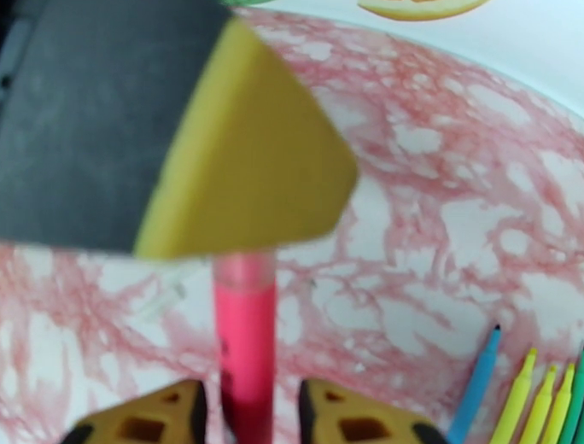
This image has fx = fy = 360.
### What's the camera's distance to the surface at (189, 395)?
7.6 cm.

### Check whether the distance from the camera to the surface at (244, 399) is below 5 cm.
nope

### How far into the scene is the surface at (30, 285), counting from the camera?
29.9 cm.

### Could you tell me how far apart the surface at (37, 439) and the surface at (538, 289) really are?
It's about 46.5 cm.

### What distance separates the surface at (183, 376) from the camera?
24.3 cm, roughly.

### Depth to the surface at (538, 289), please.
Roughly 23.6 cm from the viewpoint.

